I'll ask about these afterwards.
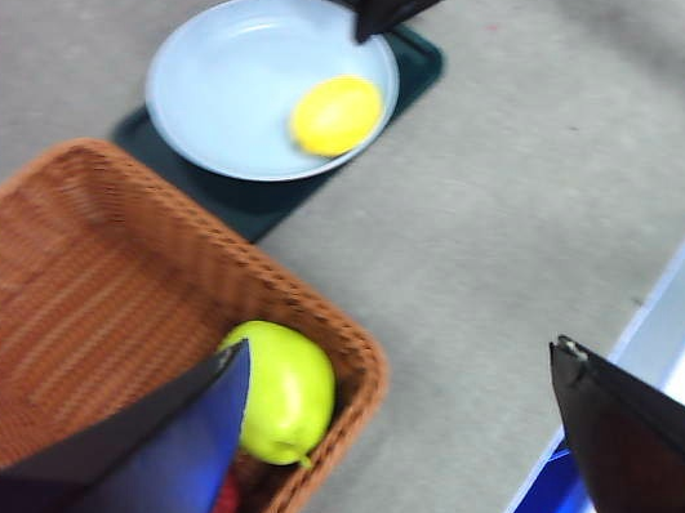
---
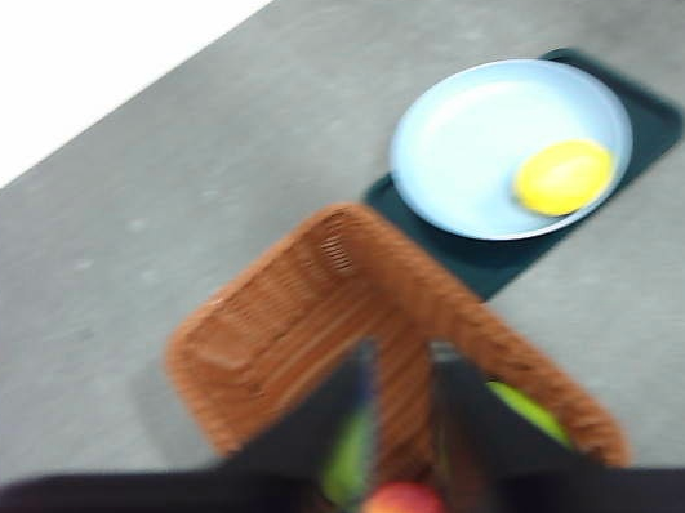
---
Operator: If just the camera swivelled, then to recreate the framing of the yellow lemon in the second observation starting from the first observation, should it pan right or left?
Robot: Left
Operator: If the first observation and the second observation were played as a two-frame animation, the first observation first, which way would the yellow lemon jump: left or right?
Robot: Right
